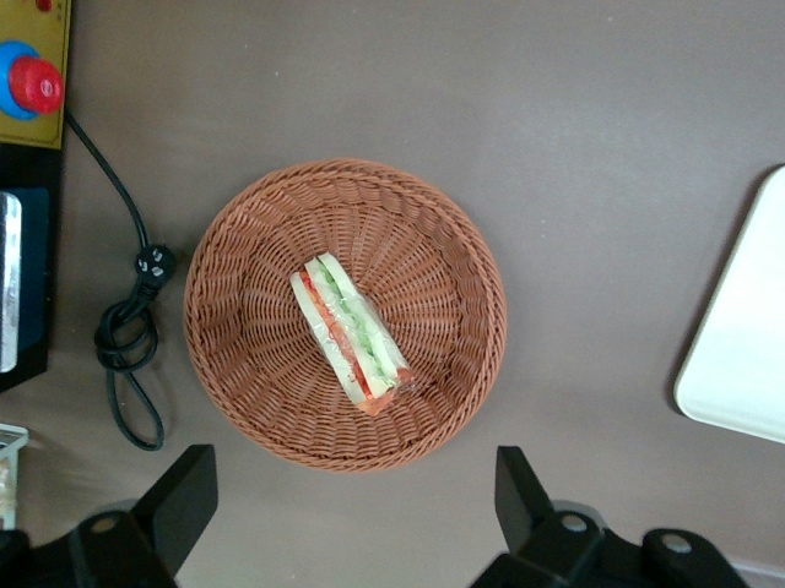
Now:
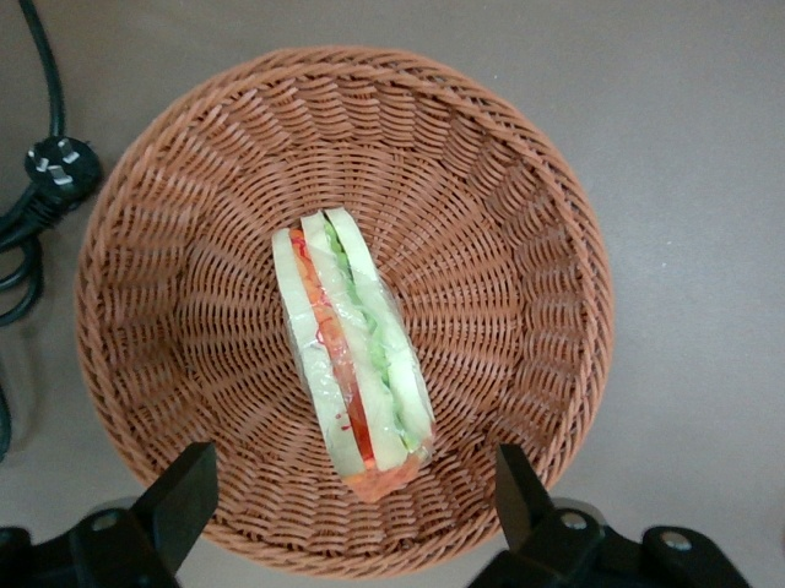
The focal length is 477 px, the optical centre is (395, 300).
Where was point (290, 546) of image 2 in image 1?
[344, 457]
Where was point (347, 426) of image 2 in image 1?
[354, 380]
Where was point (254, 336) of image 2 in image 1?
[293, 339]
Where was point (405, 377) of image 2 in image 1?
[379, 348]
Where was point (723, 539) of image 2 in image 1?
[622, 401]
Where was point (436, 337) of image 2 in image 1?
[404, 315]
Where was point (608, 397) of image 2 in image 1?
[527, 328]
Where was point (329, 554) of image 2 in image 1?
[368, 457]
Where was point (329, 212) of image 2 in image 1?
[320, 257]
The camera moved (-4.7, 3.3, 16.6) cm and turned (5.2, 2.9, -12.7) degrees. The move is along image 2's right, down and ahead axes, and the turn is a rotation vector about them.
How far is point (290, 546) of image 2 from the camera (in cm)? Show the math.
Match in image 1: (344, 457)
Lens distortion: small
With the camera's turn undone = (344, 457) rotated by (-5.2, -2.9, 12.7) degrees = (278, 489)
Shift in y = 489 - 546 = -57 px
Pixels from centre = 489 - 300 = 189 px
Depth = (focal length · move down - pixels from centre · move ahead) / shift = (477 · 3.3 - 189 · 16.6) / (-57) = (1574.1 - 3137.4) / (-57) = -1563.3 / (-57) = 27.4 cm
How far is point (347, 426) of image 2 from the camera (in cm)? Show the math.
Match in image 1: (354, 380)
Lens distortion: small
With the camera's turn undone = (354, 380) rotated by (-5.2, -2.9, 12.7) degrees = (307, 412)
Shift in x = 307 - 347 = -40 px
Pixels from centre = 307 - 395 = -88 px
Depth = (focal length · move right - pixels from centre · move ahead) / shift = (477 · (-4.7) - (-88) · 16.6) / (-40) = (-2241.9 - (-1460.8)) / (-40) = -781.1 / (-40) = 19.5 cm
